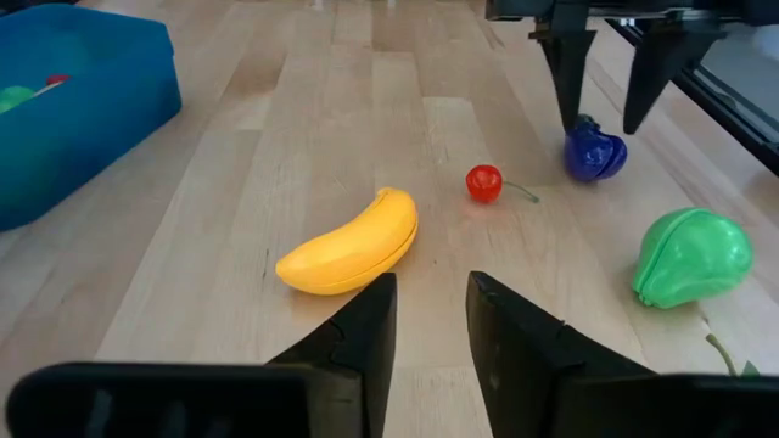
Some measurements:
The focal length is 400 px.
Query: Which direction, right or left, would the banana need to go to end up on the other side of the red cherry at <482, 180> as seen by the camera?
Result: right
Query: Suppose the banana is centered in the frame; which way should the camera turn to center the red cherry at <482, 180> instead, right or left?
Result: right
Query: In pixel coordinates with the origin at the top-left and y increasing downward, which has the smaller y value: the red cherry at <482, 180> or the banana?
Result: the red cherry
